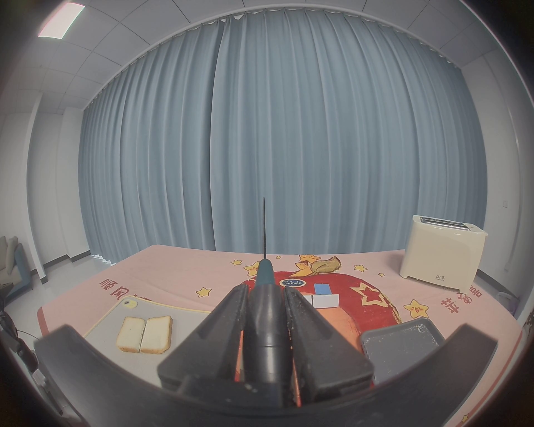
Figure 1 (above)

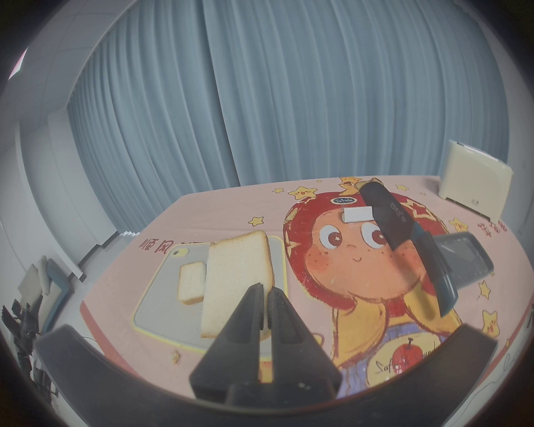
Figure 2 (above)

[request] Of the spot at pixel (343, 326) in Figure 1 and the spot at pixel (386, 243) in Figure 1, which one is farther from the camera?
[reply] The spot at pixel (386, 243) in Figure 1
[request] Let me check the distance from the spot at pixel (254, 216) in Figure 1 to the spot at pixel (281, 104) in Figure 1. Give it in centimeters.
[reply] 79.0 cm
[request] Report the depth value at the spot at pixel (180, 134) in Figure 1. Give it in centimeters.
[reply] 90.8 cm
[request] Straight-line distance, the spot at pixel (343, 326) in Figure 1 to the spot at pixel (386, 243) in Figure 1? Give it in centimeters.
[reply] 104.4 cm
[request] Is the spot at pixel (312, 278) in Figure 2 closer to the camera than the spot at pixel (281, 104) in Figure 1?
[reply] Yes
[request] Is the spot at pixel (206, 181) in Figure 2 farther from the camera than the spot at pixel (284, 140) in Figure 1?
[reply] Yes
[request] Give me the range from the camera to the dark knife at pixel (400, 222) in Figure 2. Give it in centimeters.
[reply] 17.0 cm
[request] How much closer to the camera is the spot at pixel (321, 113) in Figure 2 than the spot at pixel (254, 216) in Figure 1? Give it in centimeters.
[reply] 30.5 cm
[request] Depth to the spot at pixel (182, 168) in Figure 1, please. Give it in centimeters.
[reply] 97.4 cm
